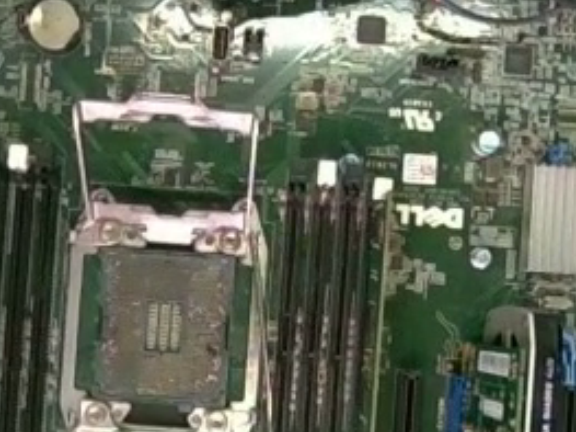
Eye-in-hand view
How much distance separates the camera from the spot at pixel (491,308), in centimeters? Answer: 34.2 centimeters.
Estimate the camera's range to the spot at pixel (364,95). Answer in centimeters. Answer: 34.8 centimeters.
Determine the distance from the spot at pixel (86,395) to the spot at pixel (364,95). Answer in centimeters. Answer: 15.9 centimeters.
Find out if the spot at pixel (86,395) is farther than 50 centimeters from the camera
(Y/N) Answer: N.
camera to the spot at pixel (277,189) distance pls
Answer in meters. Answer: 0.341 meters.
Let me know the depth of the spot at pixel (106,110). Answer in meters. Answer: 0.288 meters.
